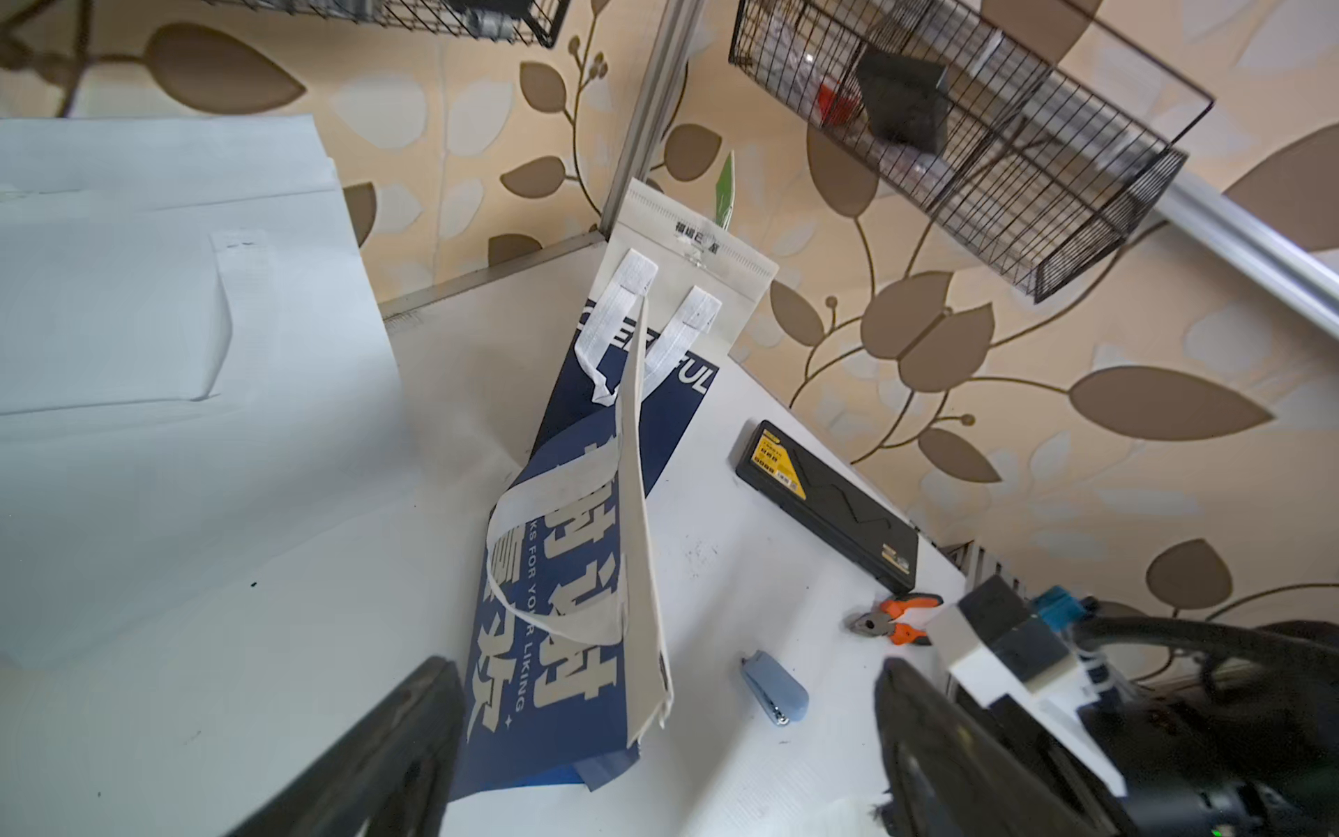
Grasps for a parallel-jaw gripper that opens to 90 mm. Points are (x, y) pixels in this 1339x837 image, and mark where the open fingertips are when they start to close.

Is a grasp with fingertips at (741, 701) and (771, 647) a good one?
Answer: Yes

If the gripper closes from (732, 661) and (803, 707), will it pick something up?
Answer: No

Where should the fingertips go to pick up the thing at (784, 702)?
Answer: [[750, 719], [789, 666]]

